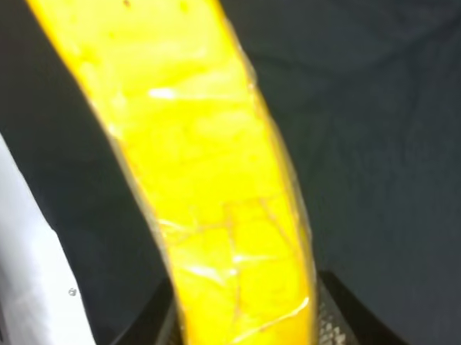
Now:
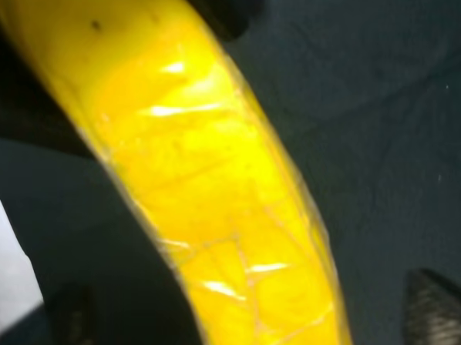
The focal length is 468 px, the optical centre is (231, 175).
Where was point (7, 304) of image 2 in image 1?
[39, 278]
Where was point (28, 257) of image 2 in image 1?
[54, 231]
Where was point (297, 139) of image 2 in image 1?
[319, 95]
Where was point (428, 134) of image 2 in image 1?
[458, 80]
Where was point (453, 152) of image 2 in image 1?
out of view
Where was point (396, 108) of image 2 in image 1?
[423, 55]
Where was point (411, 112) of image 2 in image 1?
[439, 57]
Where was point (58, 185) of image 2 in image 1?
[79, 159]
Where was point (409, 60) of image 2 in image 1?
[435, 2]
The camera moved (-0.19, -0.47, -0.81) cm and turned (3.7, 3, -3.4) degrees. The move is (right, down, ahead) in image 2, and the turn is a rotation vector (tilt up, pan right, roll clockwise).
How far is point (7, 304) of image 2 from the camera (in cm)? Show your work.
Match in image 1: (39, 278)
Lens distortion: small
With the camera's turn undone = (39, 278) rotated by (-3.7, -3, 3.4) degrees = (-1, 300)
Parallax in x = -1 - 7 = -8 px, too small to triangulate
Depth by eye ≈ 35.8 cm
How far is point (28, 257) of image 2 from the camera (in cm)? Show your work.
Match in image 1: (54, 231)
Lens distortion: small
With the camera's turn undone = (54, 231) rotated by (-3.7, -3, 3.4) degrees = (20, 252)
Parallax in x = 20 - 28 = -8 px, too small to triangulate
Depth by eye ≈ 34.9 cm
